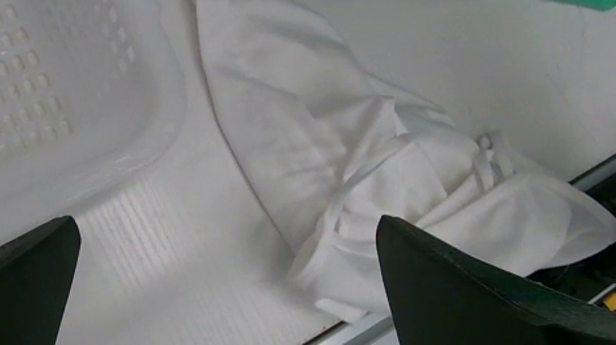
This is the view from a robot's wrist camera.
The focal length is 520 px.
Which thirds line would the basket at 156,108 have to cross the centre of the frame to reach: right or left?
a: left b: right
b
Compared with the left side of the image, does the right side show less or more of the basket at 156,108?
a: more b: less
b
